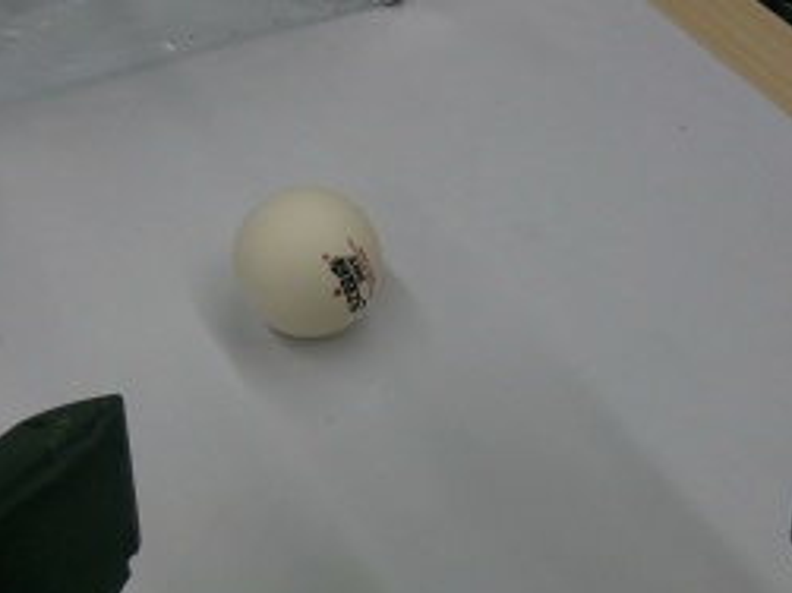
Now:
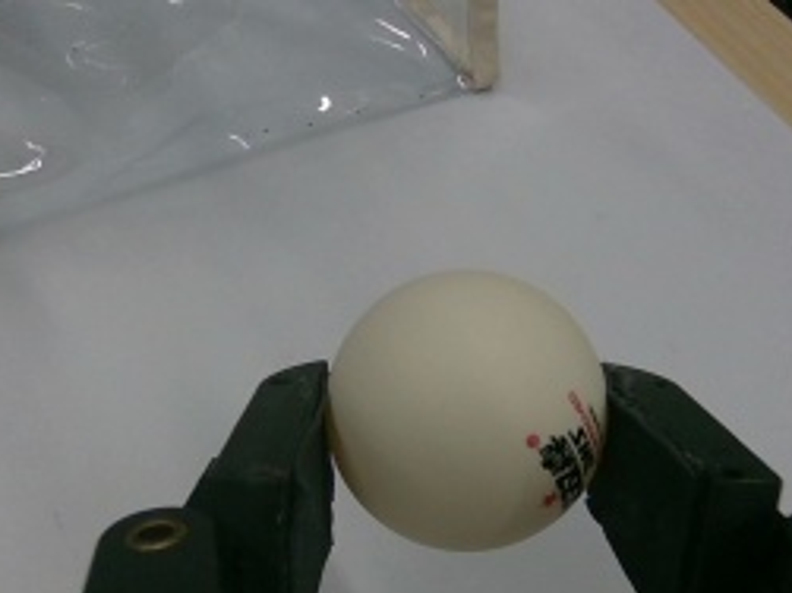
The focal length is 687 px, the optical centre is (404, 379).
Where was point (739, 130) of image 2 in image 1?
[634, 33]
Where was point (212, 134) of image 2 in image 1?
[143, 40]
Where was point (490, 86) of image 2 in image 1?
[401, 1]
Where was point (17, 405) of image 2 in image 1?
out of view
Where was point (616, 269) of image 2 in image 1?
[513, 144]
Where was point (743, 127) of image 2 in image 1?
[637, 31]
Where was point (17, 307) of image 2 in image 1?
out of view
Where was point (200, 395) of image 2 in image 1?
[127, 244]
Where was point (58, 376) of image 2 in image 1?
out of view
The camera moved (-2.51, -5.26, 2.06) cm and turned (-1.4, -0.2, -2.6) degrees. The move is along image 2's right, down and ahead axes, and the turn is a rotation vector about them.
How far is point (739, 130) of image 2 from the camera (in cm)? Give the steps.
Same point in image 1: (634, 33)
Lens distortion: small
Without the rotation = (634, 33) rotated by (1.4, 0.2, 2.6) degrees = (656, 22)
Parallax in y = 22 - 130 = -108 px
Pixels from centre = 22 - 379 = -357 px
Depth = (focal length × move down - pixels from centre × move ahead) / parallax = (687 × (-5.26) - (-357) × 2.06) / (-108) = (-3613.62 - (-735.42)) / (-108) = -2878.2 / (-108) = 26.6 cm
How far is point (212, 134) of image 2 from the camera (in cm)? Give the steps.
Same point in image 1: (143, 40)
Lens distortion: small
Without the rotation = (143, 40) rotated by (1.4, 0.2, 2.6) degrees = (159, 8)
Parallax in y = 8 - 134 = -126 px
Pixels from centre = 8 - 379 = -371 px
Depth = (focal length × move down - pixels from centre × move ahead) / parallax = (687 × (-5.26) - (-371) × 2.06) / (-126) = (-3613.62 - (-764.26)) / (-126) = -2849.36 / (-126) = 22.6 cm
